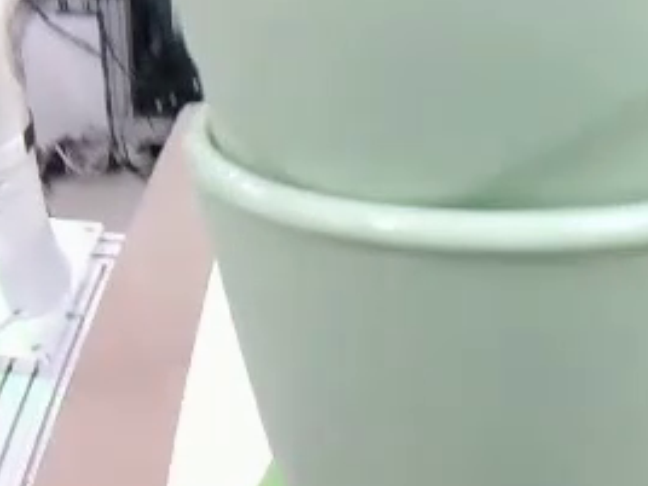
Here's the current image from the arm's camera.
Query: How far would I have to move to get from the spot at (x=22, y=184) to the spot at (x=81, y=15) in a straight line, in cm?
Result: Looks like 176.0 cm.
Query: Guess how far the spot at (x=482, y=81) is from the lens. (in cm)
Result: It's 5.8 cm away.
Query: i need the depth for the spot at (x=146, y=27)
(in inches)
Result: That's 102.2 in.
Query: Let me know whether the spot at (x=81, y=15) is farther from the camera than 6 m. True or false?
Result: False.
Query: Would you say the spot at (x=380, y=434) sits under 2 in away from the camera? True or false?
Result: False.
